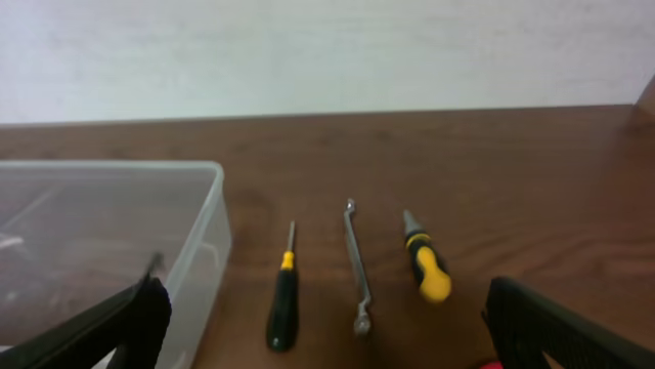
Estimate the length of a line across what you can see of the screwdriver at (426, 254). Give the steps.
True size ≈ 2.4 cm
Edge pixels: (411, 260), (435, 252)
Apparent size = √((435 − 411)² + (260 − 252)²) = 25 px
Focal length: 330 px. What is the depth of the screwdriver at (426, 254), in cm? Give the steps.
Distance from the camera = focal length × true size / apparent size = 330 × 2.4 / 25 = 31.7 cm
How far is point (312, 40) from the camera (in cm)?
51.2
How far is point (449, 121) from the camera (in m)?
0.567
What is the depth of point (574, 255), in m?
0.343
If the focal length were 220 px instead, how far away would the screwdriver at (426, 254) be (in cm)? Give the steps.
Distance from the camera = focal length × true size / apparent size = 220 × 2.4 / 25 = 21.1 cm
